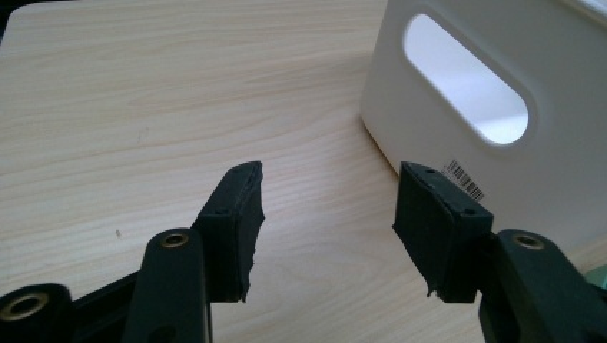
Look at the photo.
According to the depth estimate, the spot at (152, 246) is 7 cm from the camera.
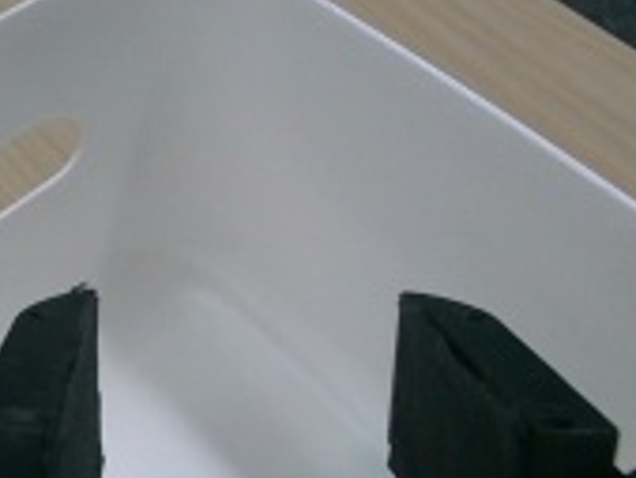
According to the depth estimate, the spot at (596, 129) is 40 cm from the camera.
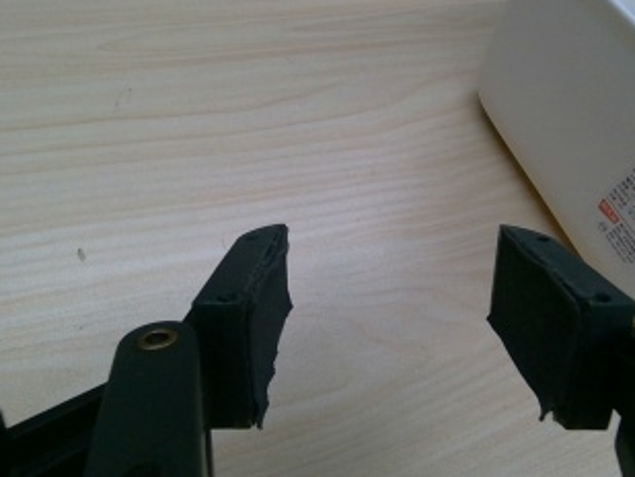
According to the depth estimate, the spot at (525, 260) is 9 cm from the camera.
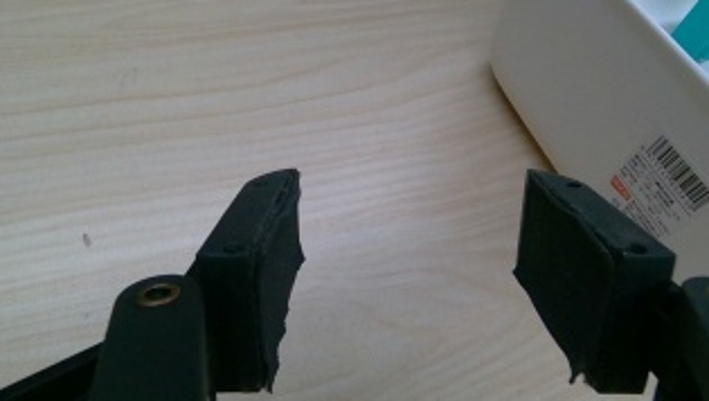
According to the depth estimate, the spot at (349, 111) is 23 cm from the camera.
